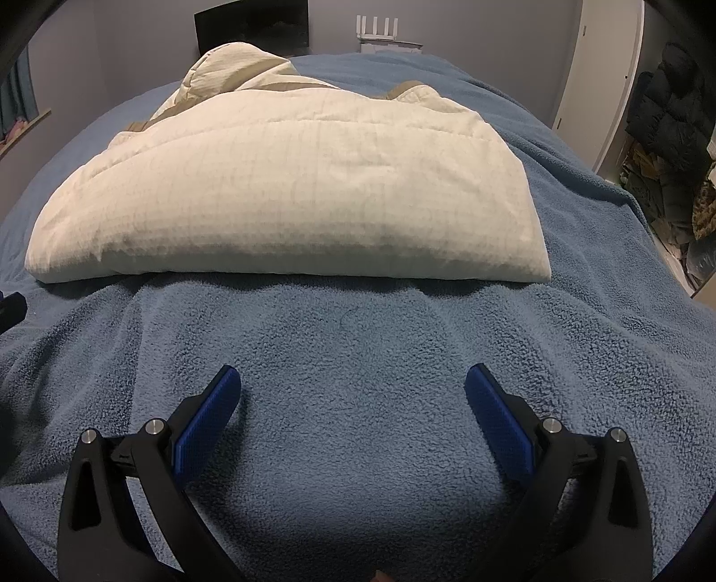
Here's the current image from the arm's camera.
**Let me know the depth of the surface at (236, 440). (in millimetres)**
Looks like 111 millimetres.

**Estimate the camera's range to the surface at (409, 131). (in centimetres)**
I'd estimate 17.5 centimetres.

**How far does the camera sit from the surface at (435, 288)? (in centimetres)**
The depth is 17.1 centimetres.

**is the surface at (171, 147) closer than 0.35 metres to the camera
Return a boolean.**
True

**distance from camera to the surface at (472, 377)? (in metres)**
Close to 0.112 metres.

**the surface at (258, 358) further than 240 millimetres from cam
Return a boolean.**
False

